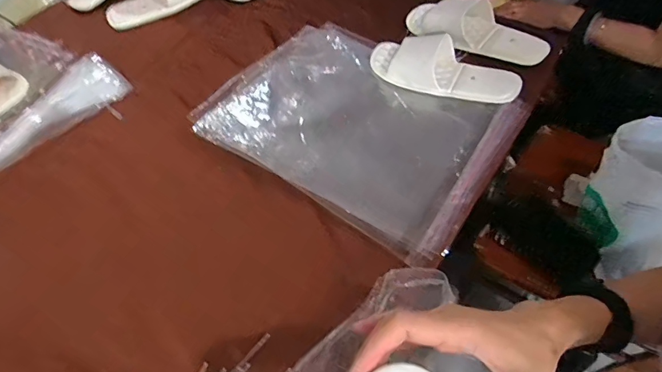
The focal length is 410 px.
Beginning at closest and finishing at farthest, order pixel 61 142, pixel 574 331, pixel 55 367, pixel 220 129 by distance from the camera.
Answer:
pixel 574 331, pixel 55 367, pixel 220 129, pixel 61 142

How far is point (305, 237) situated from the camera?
50.7 centimetres

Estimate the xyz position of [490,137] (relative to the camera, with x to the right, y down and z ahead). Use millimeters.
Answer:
(217, -66, 537)

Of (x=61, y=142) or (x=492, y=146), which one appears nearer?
(x=492, y=146)

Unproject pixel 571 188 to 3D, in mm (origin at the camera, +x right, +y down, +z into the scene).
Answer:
(511, 4, 836)

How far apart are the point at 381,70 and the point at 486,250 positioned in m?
0.439

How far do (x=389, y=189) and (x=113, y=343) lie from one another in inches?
14.69

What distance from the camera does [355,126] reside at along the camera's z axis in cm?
58.6

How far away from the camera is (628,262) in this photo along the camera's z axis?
2.388 ft

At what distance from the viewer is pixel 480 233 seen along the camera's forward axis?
83.9cm

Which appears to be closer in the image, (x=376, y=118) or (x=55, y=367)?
(x=55, y=367)

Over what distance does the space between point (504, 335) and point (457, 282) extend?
59.3 centimetres

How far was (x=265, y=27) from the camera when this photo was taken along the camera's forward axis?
0.777 m

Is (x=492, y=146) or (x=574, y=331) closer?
(x=574, y=331)

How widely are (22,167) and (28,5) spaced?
104.6cm

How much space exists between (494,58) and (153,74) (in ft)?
1.907

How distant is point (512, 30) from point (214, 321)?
0.625 meters

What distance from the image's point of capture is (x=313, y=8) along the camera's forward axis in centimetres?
75.9

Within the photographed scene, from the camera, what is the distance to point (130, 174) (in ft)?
2.077

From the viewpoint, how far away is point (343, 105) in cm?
60.9

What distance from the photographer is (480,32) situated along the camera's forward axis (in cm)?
66.2

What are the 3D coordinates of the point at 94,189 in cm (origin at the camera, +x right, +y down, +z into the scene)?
(-34.8, 0.4, 61.7)

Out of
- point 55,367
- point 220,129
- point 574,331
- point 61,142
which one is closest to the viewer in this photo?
point 574,331
